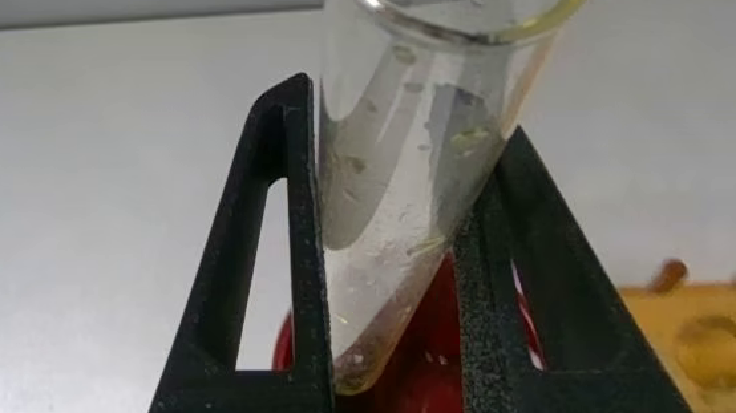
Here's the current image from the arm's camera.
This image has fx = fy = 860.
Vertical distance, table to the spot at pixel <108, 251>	0in
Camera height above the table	14in
